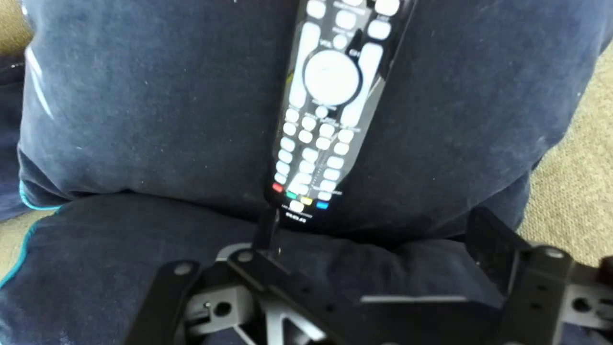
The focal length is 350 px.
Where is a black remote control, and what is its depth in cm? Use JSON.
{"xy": [331, 77], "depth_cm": 16.5}
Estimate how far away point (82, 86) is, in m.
0.201
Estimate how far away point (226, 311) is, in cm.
11.4
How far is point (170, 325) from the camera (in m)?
0.085
